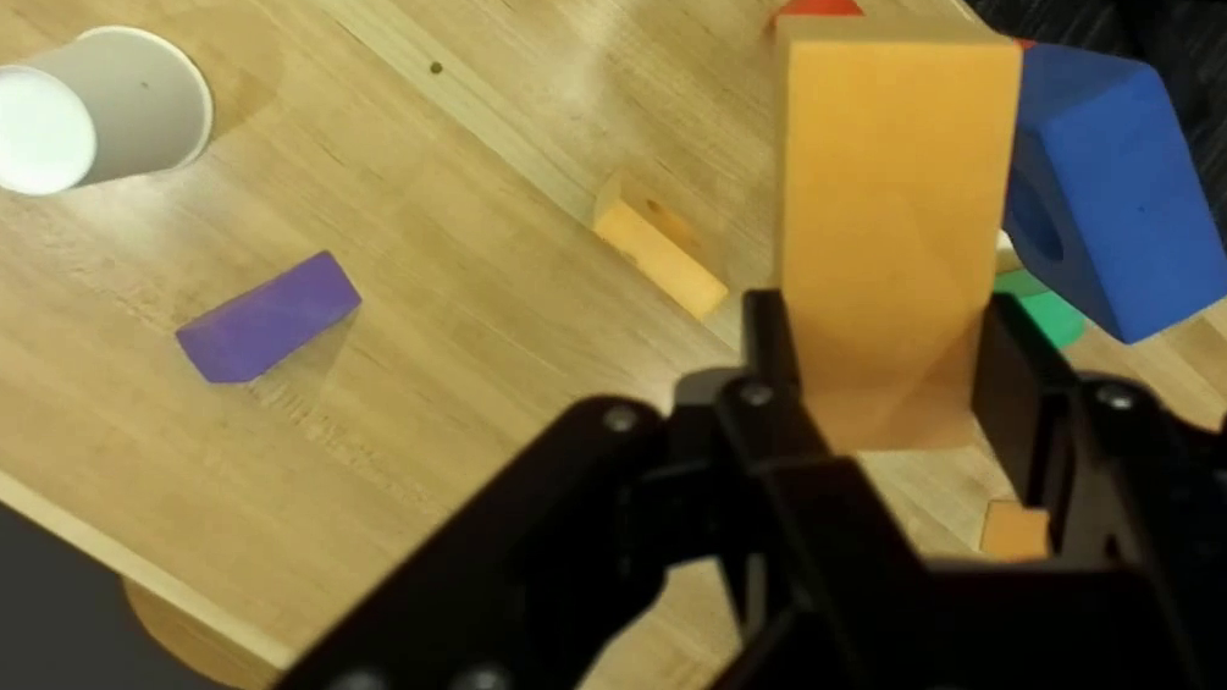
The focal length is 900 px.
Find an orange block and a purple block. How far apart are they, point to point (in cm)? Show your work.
Orange block: pixel (897, 226), depth ≈ 15.9 cm
Purple block: pixel (269, 318), depth ≈ 49.2 cm
Offset across the image ≈ 28.3 cm
Depth offset = 49.2 − 15.9 = 33.3 cm
Total distance = √(offset across the image² + depth offset²) = √(28.3² + 33.3²) = 43.7 cm
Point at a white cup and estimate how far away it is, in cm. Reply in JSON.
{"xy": [86, 110], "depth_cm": 39.6}
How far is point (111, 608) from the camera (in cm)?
162.3
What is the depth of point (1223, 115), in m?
1.53
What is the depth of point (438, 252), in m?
0.52
